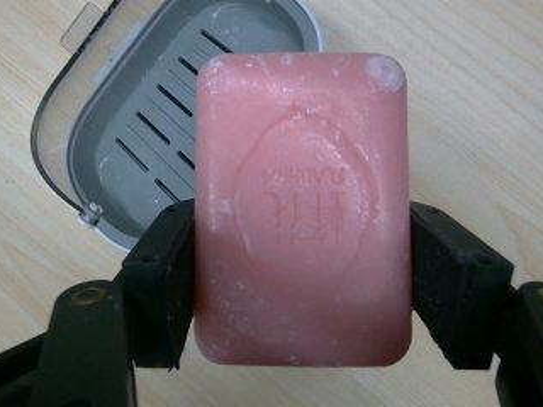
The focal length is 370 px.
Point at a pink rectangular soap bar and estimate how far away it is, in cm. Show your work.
Position in the image: (304, 217)
Edges: (302, 55), (302, 365)
Size in pixels = 365 - 55 = 310 px
Real size ≈ 7.1 cm
Distance = focal length * real size / size in pixels = 370 * 7.1 / 310 = 8.5 cm
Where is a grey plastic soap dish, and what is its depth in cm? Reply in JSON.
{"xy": [114, 122], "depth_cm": 18.1}
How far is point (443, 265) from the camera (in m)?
0.075
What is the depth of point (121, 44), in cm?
16.9
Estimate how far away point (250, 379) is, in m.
0.209
